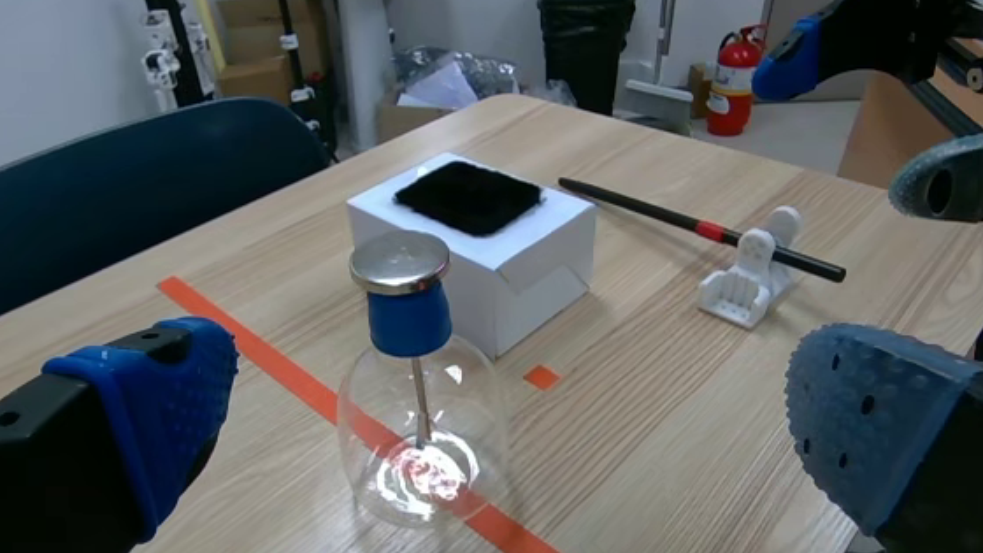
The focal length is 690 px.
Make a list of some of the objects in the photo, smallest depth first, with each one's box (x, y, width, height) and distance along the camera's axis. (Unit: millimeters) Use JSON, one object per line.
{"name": "glass jar", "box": [337, 232, 170, 295], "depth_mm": 344}
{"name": "white box", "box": [348, 153, 249, 205], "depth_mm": 464}
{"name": "white plastic holder", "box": [699, 207, 103, 121], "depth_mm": 519}
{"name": "black stick", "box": [558, 177, 288, 106], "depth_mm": 567}
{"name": "white plastic holder", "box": [140, 49, 41, 63], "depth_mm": 1744}
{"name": "white plastic holder", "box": [142, 9, 35, 44], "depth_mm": 1753}
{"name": "white plastic holder", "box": [186, 21, 30, 76], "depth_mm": 1992}
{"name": "cardboard box", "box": [218, 56, 75, 49], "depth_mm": 2331}
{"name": "cardboard box", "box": [377, 91, 76, 53], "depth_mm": 2367}
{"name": "red fire extinguisher", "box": [707, 25, 58, 110], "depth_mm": 2517}
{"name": "cardboard box", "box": [688, 63, 25, 56], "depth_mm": 2587}

